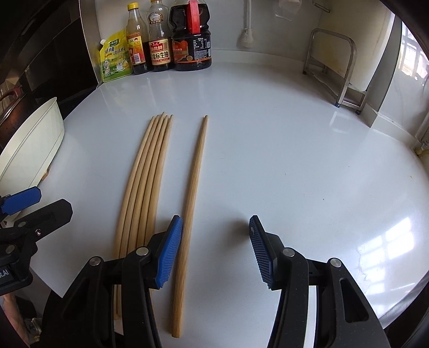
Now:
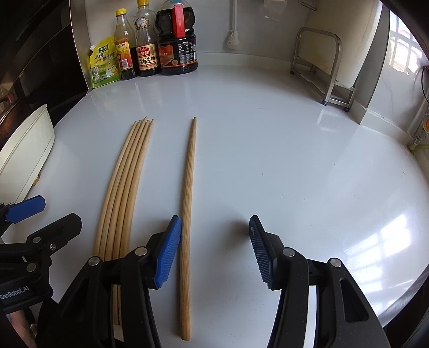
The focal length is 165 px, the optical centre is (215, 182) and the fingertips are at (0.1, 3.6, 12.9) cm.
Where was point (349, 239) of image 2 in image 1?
[353, 241]
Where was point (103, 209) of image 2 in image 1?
[123, 205]
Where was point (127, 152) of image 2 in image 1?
[147, 147]
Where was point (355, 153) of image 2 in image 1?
[366, 156]
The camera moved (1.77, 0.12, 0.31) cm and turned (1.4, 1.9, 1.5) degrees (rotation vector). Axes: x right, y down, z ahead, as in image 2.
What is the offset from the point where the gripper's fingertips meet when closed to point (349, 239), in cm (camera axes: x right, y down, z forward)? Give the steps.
Match in image 1: (353, 241)
Lens distortion: too large to triangulate
Estimated depth ≈ 11.4 cm
Right of the camera ≈ 13.0 cm
Down from the camera ≈ 5.5 cm
From the fingertips = (right, down, depth) − fingertips = (13.0, 5.5, 11.4) − (0.1, 3.6, 12.9) = (12.9, 1.9, -1.5) cm
Between the fingers? no
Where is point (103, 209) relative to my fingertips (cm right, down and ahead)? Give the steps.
Match in image 1: (123, 205)
Lens distortion: too large to triangulate
Estimated depth ≈ 13.0 cm
Right of the camera ≈ -10.7 cm
Down from the camera ≈ 2.5 cm
From the fingertips = (right, down, depth) − fingertips = (-10.7, 2.5, 13.0) − (0.1, 3.6, 12.9) = (-10.8, -1.1, 0.1) cm
Between the fingers? no
